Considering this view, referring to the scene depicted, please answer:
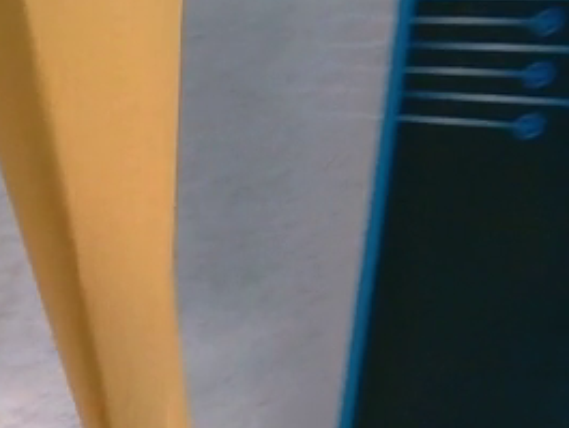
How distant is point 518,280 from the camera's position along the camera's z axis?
649 mm

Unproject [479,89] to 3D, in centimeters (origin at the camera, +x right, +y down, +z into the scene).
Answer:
(13.8, -8.8, 65.4)

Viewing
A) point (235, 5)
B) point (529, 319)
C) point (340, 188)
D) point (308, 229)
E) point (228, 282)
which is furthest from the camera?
point (529, 319)

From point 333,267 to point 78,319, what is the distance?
483 mm

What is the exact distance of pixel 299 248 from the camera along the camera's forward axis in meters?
0.471

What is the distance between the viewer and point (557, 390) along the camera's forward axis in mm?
642

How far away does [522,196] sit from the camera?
0.649 m

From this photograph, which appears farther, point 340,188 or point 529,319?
point 529,319

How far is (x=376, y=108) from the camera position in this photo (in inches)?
23.50

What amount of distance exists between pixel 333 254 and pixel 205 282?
20.2cm

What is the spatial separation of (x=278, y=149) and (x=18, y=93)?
355mm

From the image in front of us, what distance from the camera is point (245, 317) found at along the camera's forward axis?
0.405 meters

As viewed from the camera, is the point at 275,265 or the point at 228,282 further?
the point at 275,265

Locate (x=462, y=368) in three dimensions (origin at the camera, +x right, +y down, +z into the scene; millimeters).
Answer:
(135, 119, 657)

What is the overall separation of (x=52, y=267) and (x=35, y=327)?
0.176m

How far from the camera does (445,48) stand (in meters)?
0.659

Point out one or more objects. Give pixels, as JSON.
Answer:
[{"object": "paper", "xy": [80, 76]}]

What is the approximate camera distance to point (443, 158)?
658 mm
